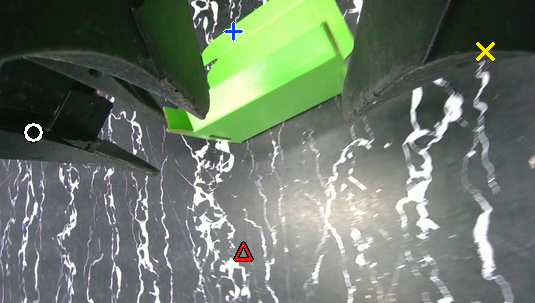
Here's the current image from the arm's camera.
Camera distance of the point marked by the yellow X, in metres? About 0.050 meters
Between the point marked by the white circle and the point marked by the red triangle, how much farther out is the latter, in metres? About 0.088 meters
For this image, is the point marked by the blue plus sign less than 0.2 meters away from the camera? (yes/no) No
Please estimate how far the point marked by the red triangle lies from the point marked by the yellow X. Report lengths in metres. About 0.276 meters
